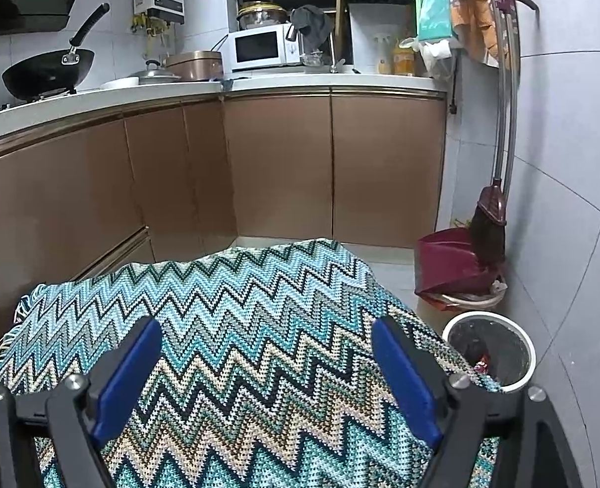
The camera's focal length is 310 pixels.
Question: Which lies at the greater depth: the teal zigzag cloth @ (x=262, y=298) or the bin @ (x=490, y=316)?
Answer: the bin

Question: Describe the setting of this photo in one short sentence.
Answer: It is a kitchen with brown cabinets and a light countertop.

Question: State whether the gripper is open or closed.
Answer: The gripper is open, with its jaws spread wide apart.

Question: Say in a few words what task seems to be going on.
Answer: Handling a patterned cloth

